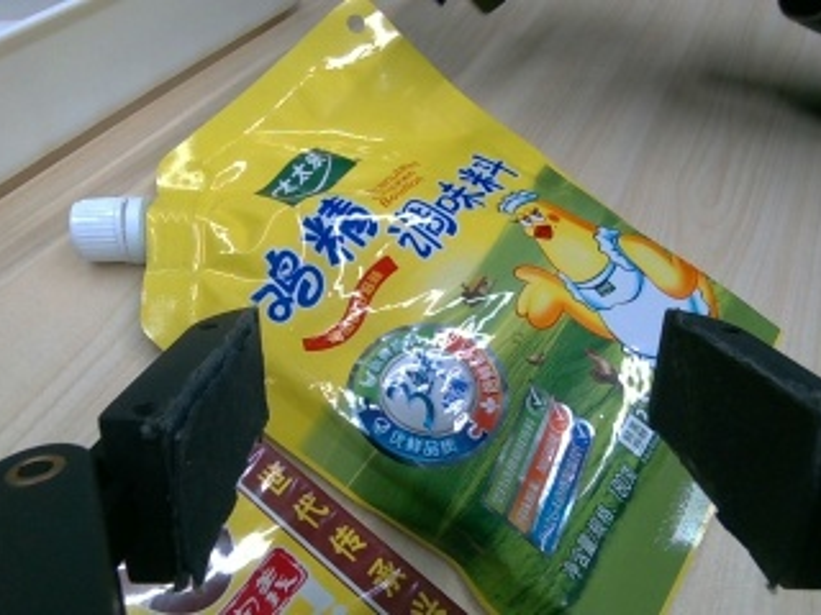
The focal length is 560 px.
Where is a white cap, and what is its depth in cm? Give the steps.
Position in the image: (103, 229)
Edges: (70, 229), (144, 229)
Size in the image = 144 - 70 = 74 px
Real size ≈ 2.2 cm
Depth = focal length · real size / size in the image = 560 · 2.2 / 74 = 16.6 cm
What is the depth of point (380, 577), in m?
0.118
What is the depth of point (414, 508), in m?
0.138
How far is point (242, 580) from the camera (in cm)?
11.4
